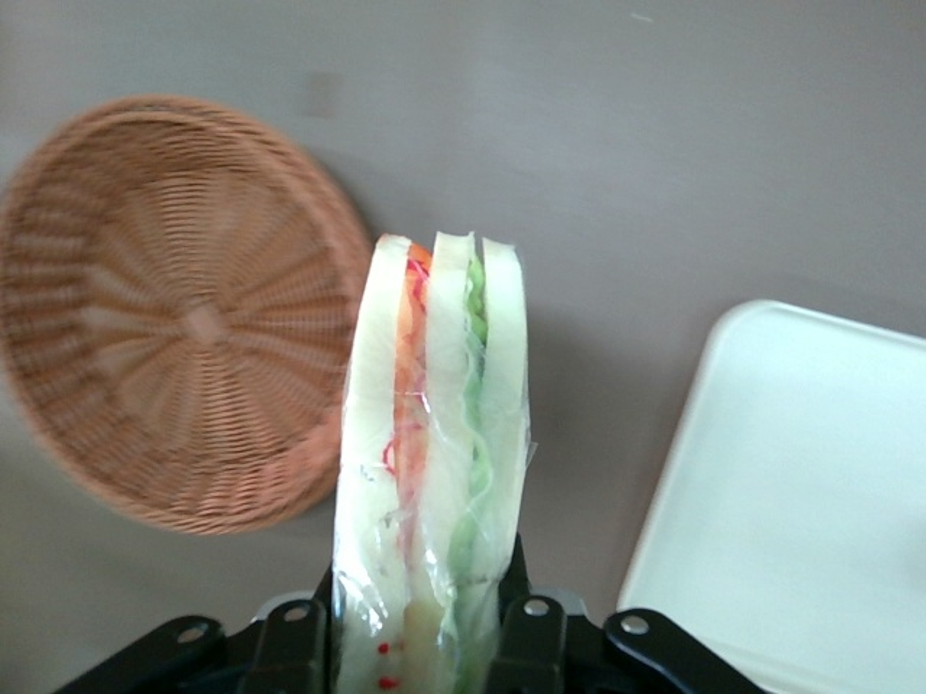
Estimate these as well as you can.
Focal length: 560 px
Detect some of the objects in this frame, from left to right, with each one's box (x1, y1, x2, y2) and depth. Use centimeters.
- brown wicker basket: [0, 95, 370, 534], 40.1 cm
- white plastic tray: [619, 302, 926, 694], 36.9 cm

